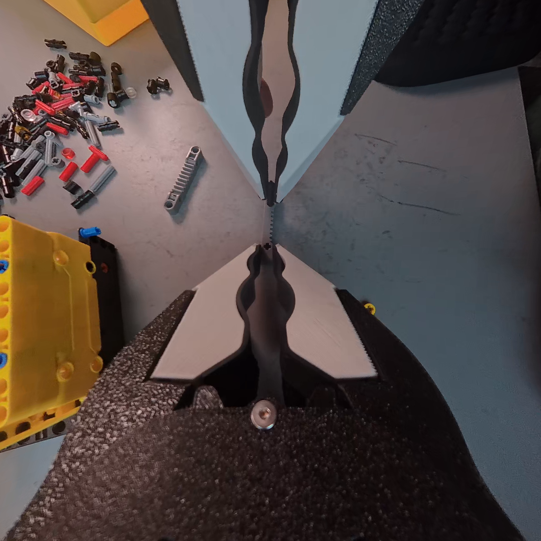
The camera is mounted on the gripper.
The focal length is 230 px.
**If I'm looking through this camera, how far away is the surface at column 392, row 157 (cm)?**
18

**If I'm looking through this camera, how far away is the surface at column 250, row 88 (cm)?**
10

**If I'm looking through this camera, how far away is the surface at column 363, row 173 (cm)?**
18

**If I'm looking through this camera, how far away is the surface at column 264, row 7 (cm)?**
8

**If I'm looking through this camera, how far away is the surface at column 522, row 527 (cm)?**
12

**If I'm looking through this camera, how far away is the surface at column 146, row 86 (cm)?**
19

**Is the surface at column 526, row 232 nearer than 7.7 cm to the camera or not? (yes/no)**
No.

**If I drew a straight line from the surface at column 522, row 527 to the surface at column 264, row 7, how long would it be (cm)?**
27

